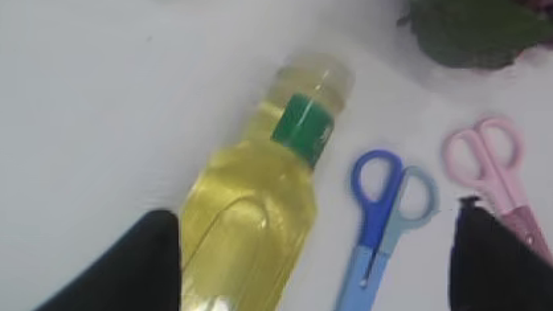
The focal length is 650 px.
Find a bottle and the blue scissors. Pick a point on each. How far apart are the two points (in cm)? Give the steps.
Bottle: at (245, 250), depth ≈ 28.3 cm
Blue scissors: at (371, 250), depth ≈ 34.8 cm
Offset in the image plane ≈ 6.3 cm
Depth offset = 34.8 − 28.3 = 6.5 cm
Straight-line distance = √(offset in the image plane² + depth offset²) = √(6.3² + 6.5²) = 9.1 cm
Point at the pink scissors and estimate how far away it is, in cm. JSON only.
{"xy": [496, 176], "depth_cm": 38.0}
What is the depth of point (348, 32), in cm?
39.6
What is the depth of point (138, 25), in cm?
36.7
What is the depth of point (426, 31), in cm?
34.9
